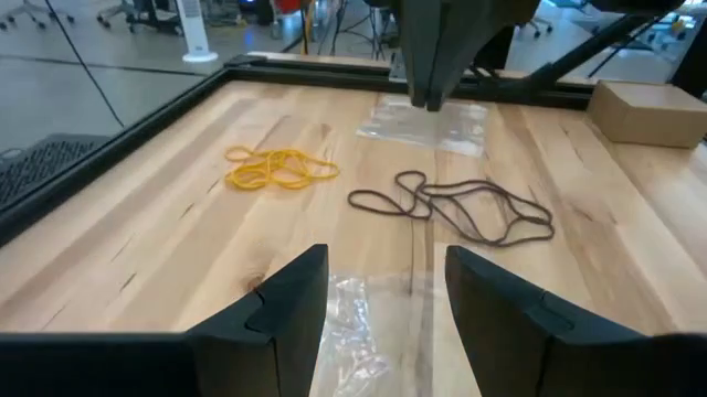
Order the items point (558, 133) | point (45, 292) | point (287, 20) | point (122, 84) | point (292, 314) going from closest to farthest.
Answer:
1. point (292, 314)
2. point (45, 292)
3. point (558, 133)
4. point (122, 84)
5. point (287, 20)

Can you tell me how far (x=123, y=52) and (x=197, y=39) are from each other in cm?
78.9

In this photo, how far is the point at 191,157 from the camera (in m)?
0.422

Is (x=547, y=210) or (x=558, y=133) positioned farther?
(x=558, y=133)

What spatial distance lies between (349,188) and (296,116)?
195 millimetres

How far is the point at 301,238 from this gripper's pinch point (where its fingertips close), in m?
0.215

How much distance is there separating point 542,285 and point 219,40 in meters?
3.969

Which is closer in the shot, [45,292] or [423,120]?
[45,292]

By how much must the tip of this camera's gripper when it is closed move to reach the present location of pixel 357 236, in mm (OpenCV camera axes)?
(-9, 11, 211)

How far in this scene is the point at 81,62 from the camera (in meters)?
2.799

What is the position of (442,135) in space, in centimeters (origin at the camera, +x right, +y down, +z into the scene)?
(11.4, -9.0, 47.4)

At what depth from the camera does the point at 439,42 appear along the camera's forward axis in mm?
102

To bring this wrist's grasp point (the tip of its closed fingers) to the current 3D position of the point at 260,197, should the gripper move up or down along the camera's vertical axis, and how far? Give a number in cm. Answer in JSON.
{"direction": "up", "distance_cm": 2.4}

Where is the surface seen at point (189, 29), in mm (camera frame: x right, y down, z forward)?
(-1421, -1480, 3021)

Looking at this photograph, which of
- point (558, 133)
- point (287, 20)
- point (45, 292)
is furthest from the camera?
point (287, 20)

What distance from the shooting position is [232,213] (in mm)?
341

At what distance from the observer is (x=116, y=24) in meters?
4.063

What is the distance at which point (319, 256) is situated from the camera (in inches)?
3.75

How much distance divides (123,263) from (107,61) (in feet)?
11.842

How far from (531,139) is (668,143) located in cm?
17.5

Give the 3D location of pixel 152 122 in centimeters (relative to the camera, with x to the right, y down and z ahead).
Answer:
(-26.6, -10.4, 46.5)

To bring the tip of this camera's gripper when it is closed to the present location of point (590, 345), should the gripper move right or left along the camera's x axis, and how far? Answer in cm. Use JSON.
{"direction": "right", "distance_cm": 2.3}

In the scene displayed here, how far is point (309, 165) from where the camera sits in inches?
16.23

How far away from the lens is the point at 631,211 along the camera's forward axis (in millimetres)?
360

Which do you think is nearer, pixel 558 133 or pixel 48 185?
pixel 48 185

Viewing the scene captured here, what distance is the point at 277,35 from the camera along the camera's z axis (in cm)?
365.1

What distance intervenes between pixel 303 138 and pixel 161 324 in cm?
28.6
